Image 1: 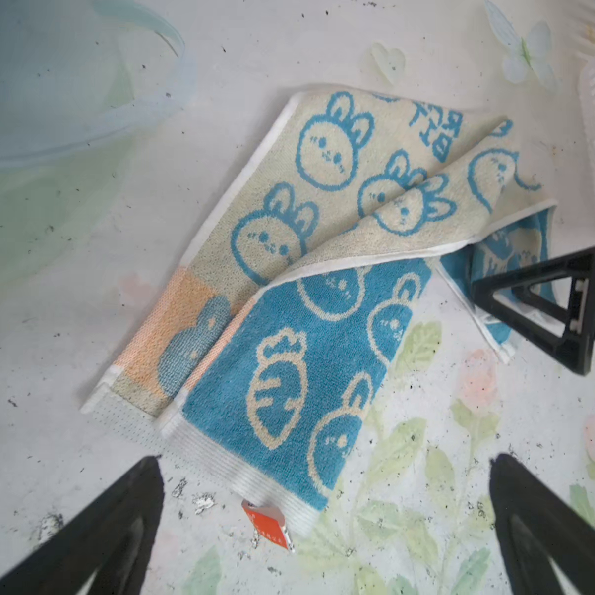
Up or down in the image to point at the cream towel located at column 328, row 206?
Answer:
Up.
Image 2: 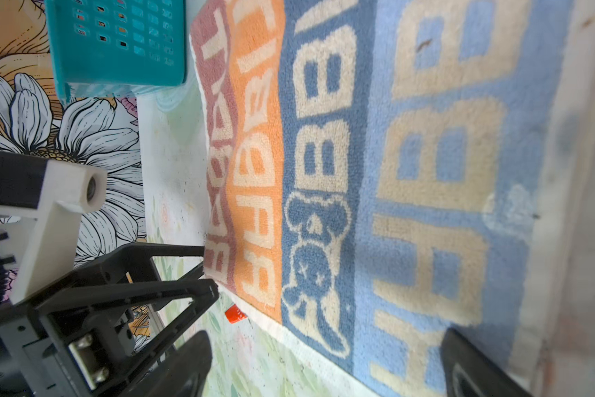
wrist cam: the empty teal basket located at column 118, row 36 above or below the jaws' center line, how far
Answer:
Up by 124 millimeters.
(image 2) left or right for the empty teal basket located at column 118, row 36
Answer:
Left.
